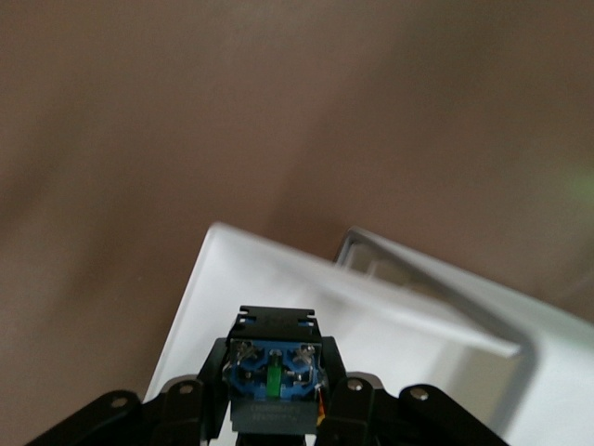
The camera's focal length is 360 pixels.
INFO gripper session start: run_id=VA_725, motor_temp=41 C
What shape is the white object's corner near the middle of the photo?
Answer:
Slightly rounded corner
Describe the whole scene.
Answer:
A blurry brown surface fills most of the view, with a white object with a grey-edged opening in the lower part. In front of it, at the bottom edge, are the black arms of a gripper with visible screws and a blue and green part between them.
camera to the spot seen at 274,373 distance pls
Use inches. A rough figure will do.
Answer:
5 in
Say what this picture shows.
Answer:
A black gripper with a blue and green part in its middle is seen in front of a white object on a plain brown surface.
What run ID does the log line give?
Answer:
VA_725
